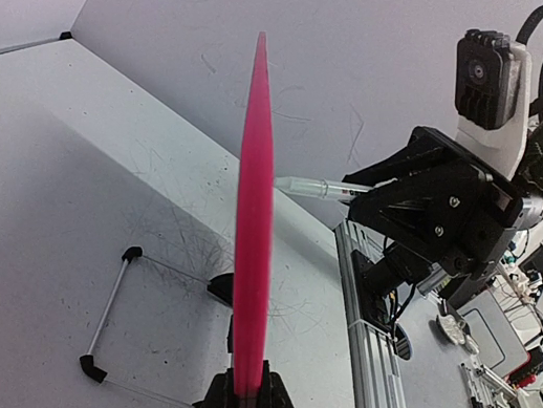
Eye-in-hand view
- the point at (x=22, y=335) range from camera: 8.3 inches
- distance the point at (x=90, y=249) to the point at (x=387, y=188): 11.0 inches
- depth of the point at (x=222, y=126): 28.1 inches
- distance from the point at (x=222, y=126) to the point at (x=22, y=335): 22.5 inches
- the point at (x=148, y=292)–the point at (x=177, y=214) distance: 5.6 inches
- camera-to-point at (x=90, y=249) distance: 12.5 inches
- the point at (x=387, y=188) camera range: 7.3 inches
